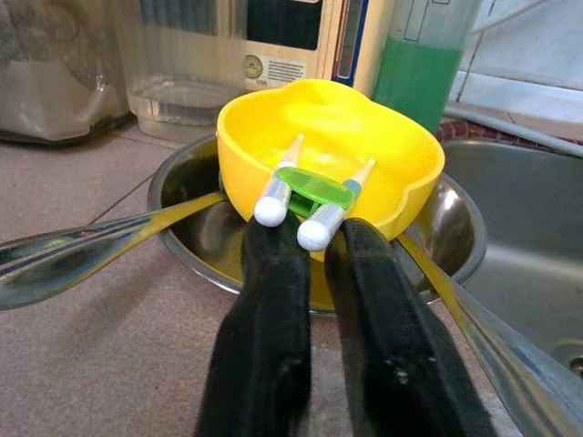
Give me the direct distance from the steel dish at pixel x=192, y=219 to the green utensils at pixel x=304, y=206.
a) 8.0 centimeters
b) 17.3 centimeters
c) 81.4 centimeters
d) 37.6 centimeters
a
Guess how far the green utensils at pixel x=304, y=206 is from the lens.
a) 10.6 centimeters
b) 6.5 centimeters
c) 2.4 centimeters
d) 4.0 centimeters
a
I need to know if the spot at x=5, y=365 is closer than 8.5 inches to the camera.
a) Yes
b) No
a
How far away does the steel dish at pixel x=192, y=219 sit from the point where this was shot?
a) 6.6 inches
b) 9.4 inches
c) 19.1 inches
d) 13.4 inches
a
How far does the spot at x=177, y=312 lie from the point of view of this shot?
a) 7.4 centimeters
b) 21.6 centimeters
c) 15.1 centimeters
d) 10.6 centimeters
c
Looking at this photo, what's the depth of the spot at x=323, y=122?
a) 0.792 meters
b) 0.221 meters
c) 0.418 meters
b
